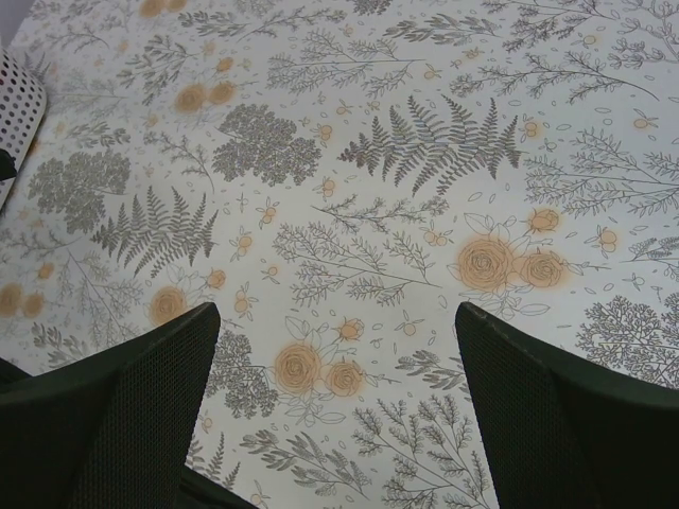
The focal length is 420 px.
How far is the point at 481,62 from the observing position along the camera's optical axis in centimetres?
37.4

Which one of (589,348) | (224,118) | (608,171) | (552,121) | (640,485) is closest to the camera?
(640,485)

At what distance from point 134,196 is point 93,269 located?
0.289ft

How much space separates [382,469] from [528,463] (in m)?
0.236

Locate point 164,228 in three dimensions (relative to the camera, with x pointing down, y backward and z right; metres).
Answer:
(-0.031, -0.425, -0.179)

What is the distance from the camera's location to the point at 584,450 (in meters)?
0.071

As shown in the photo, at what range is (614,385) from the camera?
0.077 meters

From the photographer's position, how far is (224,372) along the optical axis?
1.180 feet

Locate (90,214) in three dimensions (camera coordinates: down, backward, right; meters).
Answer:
(-0.050, -0.461, -0.278)

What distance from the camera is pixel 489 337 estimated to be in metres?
0.116

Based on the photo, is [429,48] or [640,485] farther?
[429,48]

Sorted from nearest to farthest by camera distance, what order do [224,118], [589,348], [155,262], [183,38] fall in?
[589,348], [155,262], [224,118], [183,38]

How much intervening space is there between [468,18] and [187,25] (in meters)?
0.335

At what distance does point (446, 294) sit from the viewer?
0.324 meters

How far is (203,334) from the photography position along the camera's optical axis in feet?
0.434

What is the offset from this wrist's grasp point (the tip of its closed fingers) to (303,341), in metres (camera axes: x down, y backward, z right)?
(0.050, -0.198, -0.029)

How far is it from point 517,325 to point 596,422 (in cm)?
25.2

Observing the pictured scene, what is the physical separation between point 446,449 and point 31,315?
0.441m

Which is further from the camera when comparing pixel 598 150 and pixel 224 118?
pixel 224 118

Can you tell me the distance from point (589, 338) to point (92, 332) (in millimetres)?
439

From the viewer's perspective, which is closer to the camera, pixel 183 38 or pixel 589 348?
pixel 589 348

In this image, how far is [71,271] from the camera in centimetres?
44.5

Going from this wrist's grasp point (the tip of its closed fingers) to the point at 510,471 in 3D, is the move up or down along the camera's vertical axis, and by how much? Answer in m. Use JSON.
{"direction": "down", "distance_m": 0.033}

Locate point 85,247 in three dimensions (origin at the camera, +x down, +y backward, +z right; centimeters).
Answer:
(-1.3, -44.9, -27.7)

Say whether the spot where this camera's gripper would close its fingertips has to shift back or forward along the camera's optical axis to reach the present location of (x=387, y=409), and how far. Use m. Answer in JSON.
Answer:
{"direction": "forward", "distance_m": 0.163}

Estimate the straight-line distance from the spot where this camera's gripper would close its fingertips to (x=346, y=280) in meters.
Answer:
0.202

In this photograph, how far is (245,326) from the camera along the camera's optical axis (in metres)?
0.367
